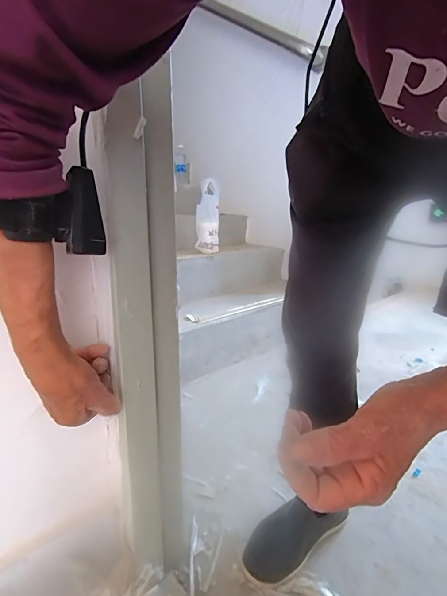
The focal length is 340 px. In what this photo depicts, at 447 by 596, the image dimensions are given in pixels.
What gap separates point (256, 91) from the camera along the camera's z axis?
5.583 feet

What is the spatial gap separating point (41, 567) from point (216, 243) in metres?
1.235

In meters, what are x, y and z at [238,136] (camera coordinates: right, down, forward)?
(0.077, -0.842, 1.764)

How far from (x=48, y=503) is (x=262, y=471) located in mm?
465

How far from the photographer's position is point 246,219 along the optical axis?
1.941 meters

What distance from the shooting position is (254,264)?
1701 mm

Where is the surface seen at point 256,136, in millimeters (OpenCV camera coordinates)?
(178, -869, 1824)

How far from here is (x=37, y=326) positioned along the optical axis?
0.260 meters

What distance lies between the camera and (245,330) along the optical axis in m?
1.283

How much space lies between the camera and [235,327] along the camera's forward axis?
1.264 metres

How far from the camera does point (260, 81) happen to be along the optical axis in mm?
1707

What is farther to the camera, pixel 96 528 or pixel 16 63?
pixel 96 528

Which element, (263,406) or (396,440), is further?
(263,406)

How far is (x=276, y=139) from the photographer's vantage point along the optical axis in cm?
188.4

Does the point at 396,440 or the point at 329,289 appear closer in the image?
the point at 396,440

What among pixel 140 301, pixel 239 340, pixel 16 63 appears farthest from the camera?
pixel 239 340

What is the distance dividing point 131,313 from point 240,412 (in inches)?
25.78

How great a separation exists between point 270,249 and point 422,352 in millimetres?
838

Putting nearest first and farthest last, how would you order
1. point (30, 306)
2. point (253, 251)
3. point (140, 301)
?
point (30, 306) < point (140, 301) < point (253, 251)

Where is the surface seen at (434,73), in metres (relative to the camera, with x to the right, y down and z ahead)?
(0.125, -0.133, 0.201)

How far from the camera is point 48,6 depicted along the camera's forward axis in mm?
157

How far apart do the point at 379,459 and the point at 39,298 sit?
0.861 ft

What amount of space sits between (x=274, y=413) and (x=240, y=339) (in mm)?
378
